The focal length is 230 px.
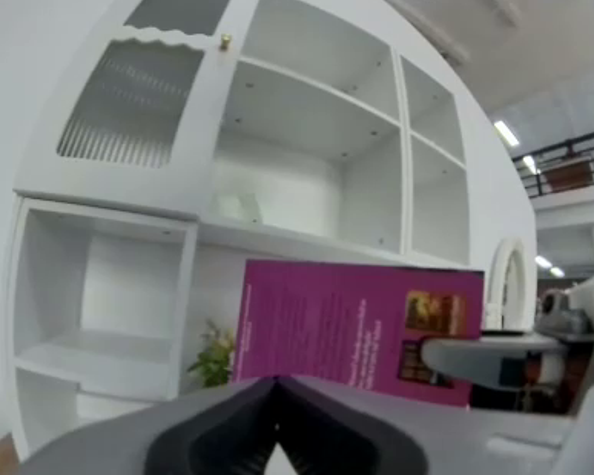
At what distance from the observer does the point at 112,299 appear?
0.426 m

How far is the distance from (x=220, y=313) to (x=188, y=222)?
296 millimetres

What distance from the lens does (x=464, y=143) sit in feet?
2.129

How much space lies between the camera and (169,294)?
0.478 metres

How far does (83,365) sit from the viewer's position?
23.2cm

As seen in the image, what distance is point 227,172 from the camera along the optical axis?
0.582 metres

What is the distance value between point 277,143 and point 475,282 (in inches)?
23.68

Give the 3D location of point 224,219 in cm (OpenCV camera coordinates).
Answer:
(-10.5, -2.7, 32.9)

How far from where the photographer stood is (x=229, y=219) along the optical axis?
333 millimetres

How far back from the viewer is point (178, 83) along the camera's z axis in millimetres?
315

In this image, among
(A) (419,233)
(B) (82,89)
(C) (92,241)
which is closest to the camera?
(B) (82,89)

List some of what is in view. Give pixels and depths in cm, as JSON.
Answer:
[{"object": "small plant", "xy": [212, 351], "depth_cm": 44.2}]

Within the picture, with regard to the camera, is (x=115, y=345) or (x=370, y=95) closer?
(x=115, y=345)

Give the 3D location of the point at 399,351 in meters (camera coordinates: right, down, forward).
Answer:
(0.084, 0.089, 0.167)

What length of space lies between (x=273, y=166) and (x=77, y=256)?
0.539m

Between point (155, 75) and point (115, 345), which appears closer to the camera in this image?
point (155, 75)

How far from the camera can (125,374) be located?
250 mm

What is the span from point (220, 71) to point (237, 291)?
468mm
